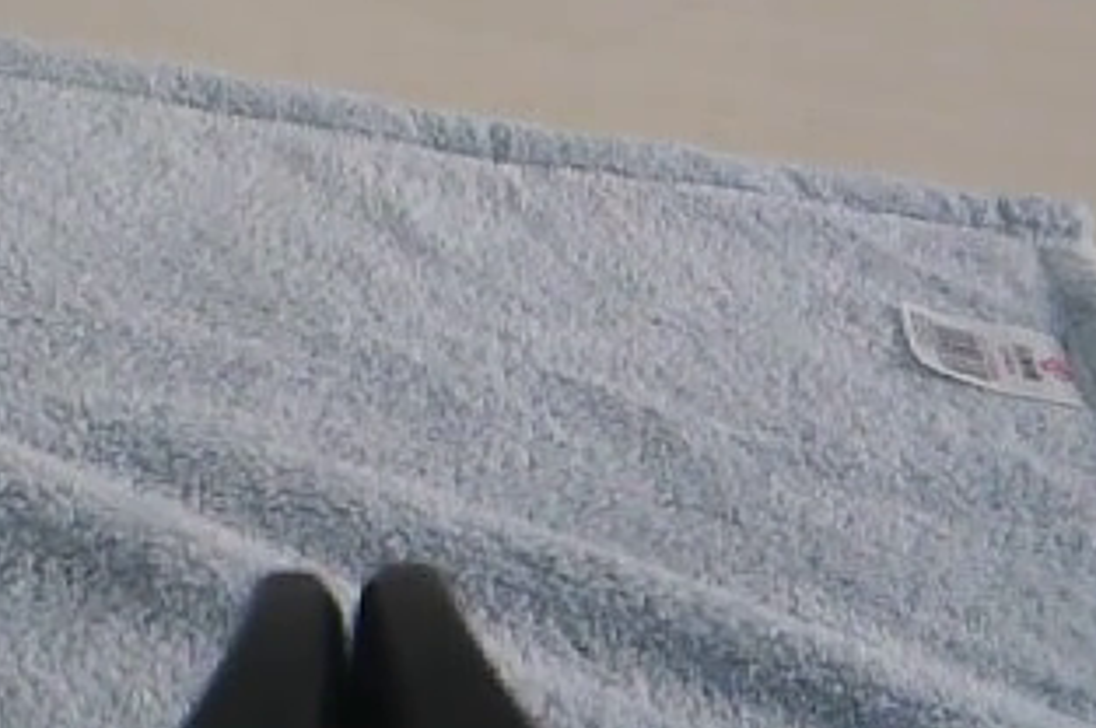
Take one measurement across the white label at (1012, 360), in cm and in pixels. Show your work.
True size: about 4.1 cm
Edges: (909, 339), (1074, 373)
Apparent size = sqrt((1074 - 909)^2 + (373 - 339)^2) = 168 px
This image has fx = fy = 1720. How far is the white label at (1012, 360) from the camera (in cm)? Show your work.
Depth = focal length * true size / apparent size = 1720 * 4.1 / 168 = 42.0 cm
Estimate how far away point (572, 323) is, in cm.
42.4
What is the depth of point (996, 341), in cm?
44.2
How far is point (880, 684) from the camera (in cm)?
33.8
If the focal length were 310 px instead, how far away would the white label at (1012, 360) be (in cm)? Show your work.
Depth = focal length * true size / apparent size = 310 * 4.1 / 168 = 7.6 cm
